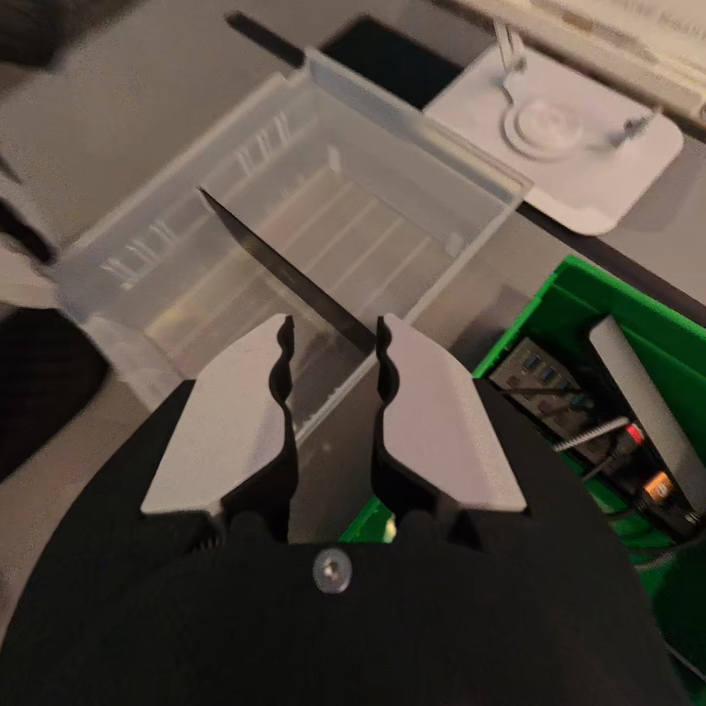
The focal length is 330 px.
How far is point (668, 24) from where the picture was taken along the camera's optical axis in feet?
0.606

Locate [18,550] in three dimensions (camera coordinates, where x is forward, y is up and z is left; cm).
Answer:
(27.3, -16.3, 28.0)

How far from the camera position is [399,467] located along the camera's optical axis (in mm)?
72

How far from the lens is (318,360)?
303mm

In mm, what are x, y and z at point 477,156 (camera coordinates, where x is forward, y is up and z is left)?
(236, 141, -88)

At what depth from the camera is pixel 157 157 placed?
366 millimetres

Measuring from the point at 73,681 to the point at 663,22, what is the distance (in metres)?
0.336

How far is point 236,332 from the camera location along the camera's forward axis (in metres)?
0.312

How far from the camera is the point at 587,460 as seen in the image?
0.840 feet

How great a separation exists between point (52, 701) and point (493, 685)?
5.2 cm

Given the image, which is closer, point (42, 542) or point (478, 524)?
point (478, 524)

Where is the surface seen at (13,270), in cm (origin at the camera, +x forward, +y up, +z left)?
(17.6, 4.7, 19.1)

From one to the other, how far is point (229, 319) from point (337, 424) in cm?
14.3

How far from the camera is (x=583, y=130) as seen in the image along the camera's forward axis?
0.341 metres

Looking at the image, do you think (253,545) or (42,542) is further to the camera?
(42,542)

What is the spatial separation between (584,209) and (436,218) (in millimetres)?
138

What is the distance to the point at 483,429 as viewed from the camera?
0.081 m

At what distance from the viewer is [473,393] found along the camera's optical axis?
0.092m

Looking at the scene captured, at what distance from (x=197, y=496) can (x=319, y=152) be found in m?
0.359

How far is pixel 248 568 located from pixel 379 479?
33 mm
